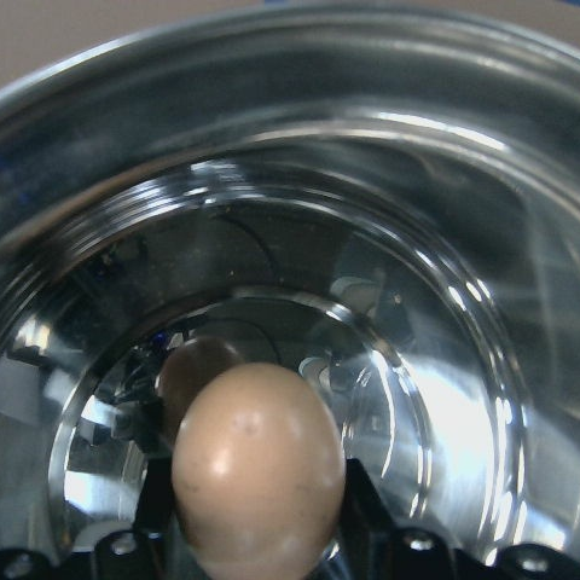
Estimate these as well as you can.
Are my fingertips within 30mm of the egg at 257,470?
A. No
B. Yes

A. No

